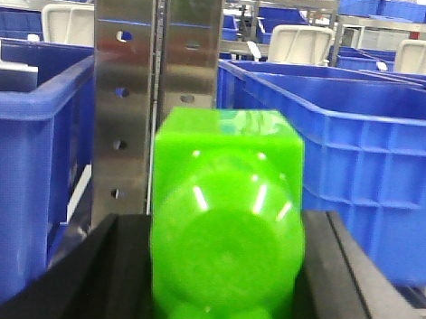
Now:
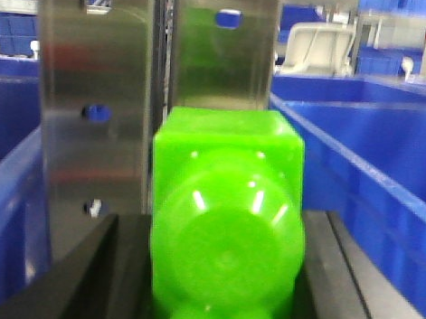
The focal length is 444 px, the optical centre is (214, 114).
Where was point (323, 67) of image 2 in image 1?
[303, 63]
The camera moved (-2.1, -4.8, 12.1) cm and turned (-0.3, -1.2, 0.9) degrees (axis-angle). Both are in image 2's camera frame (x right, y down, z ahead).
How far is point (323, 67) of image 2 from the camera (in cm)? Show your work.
Same point in image 1: (303, 63)
Lens distortion: small
Without the rotation = (303, 63) rotated by (0.3, 1.2, -0.9) degrees = (312, 59)
Parallax in x = 312 - 323 = -11 px
Pixels from centre = 312 - 214 = 98 px
Depth = (focal length * move right - pixels from centre * move ahead) / parallax = (444 * (-2.1) - 98 * 12.1) / (-11) = (-932.4 - 1185.8) / (-11) = -2118.2 / (-11) = 192.6 cm
